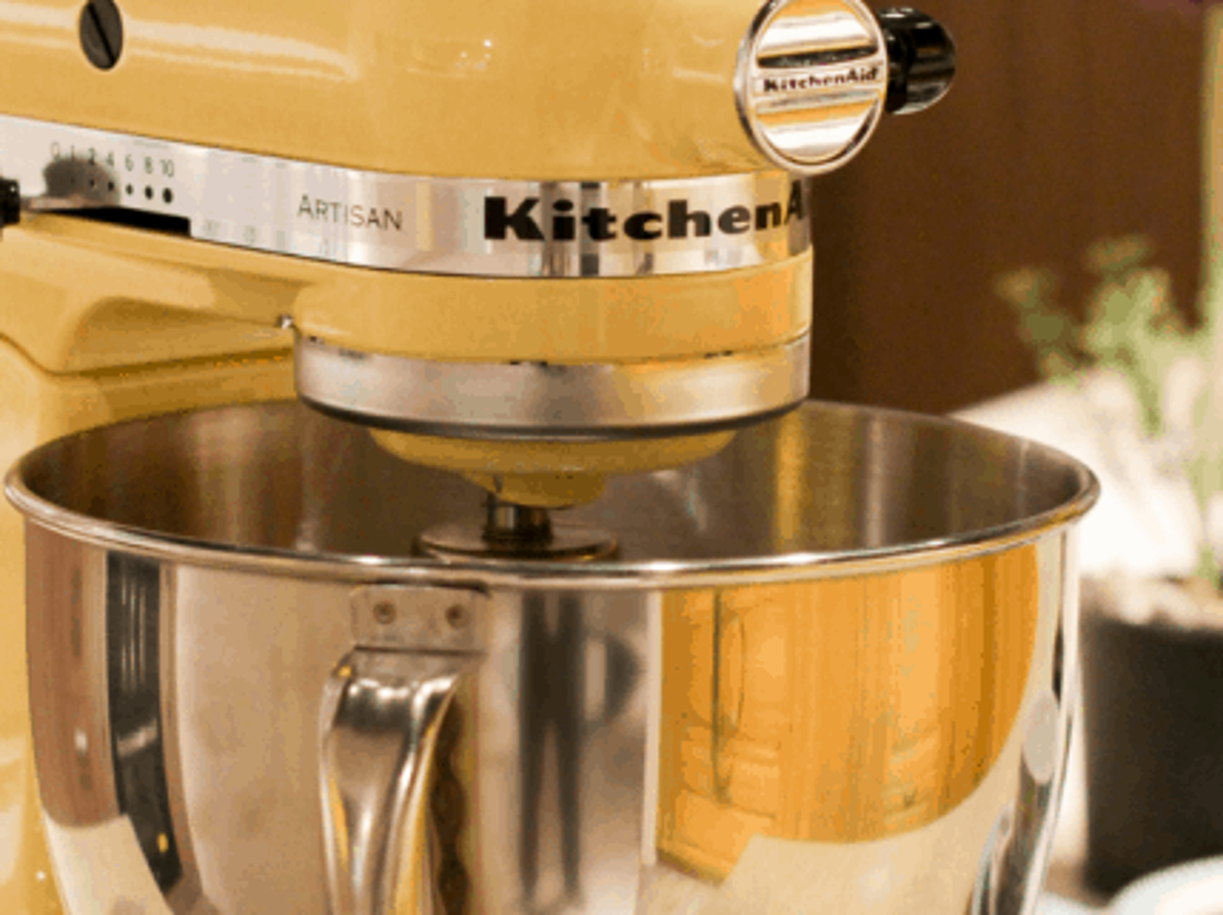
| Distance (the stainless steel mixing bowl @ (548, 799), the yellow painted metal housing @ (92, 326)) | 19.5 centimeters |
| camera range to the black plant pot | 109.7 centimeters |
| deeper of the yellow painted metal housing @ (92, 326) and the stainless steel mixing bowl | the yellow painted metal housing |
